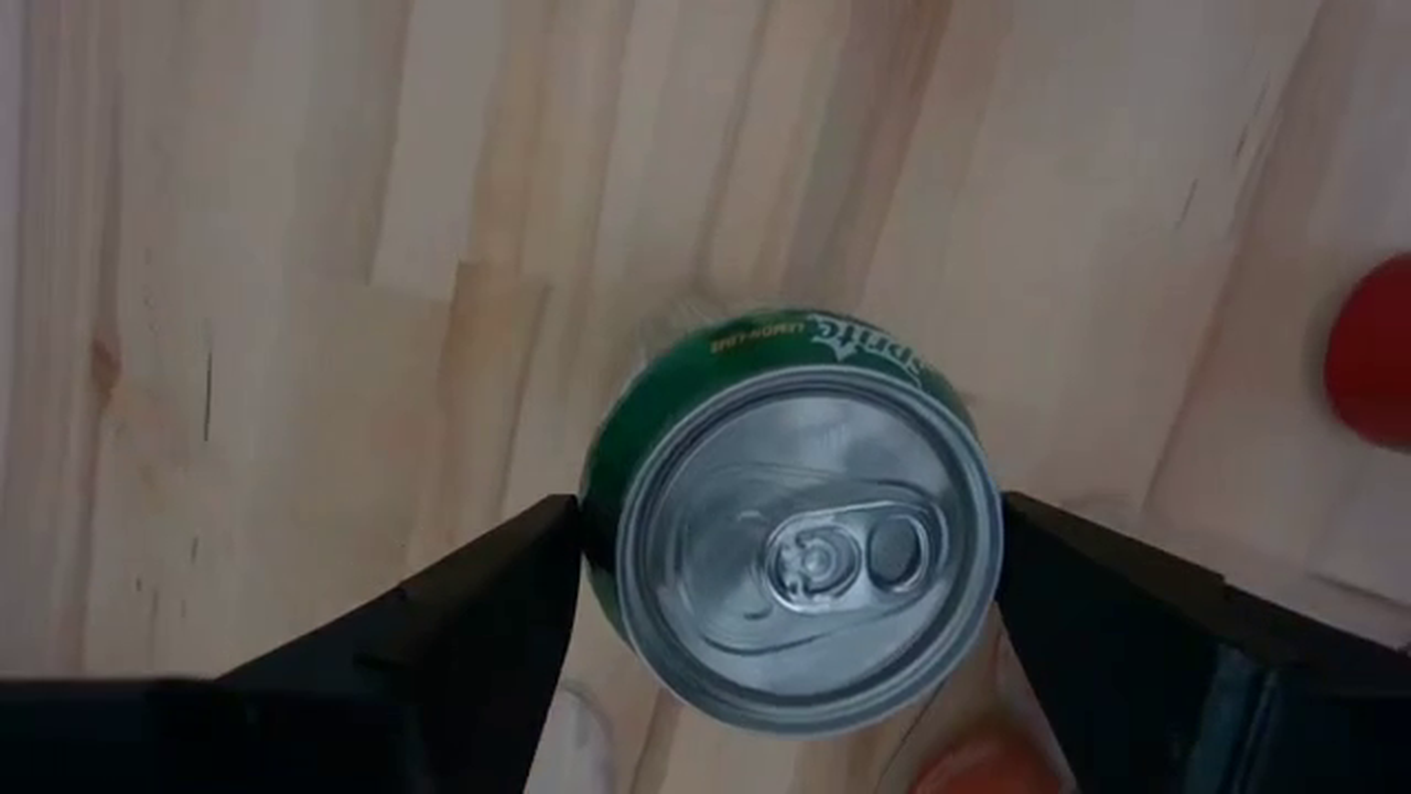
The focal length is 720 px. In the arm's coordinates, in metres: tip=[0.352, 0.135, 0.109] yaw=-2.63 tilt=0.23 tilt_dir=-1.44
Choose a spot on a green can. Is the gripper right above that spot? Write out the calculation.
Green can: pixel (805, 541)
Going straight down, the gripper lands at: (776, 528)
Gap right in the picture ≈ 0.002 m
Gap up in the picture ≈ 0.002 m
Picture right, in the arm's axes = (cos(yaw), sin(yaw)) = (cos(-2.63), sin(-2.63)) = (-0.872, -0.490)
Picture up, in the arm's axes = (-sin(yaw), cos(yaw)) = (0.490, -0.872)
Move = gap right × picture right + gap up × picture up = 0.002 × (-0.872, -0.490) + 0.002 × (0.490, -0.872) = (-0.001, -0.003) m
Target = tip + move = (0.352, 0.135) + (-0.001, -0.003) = (0.351, 0.132) m
Distance to move = √((-0.001)² + (-0.003)²) = 0.003 m
Lined up (within 0.02 m)? 0.003 < 0.02, so yes
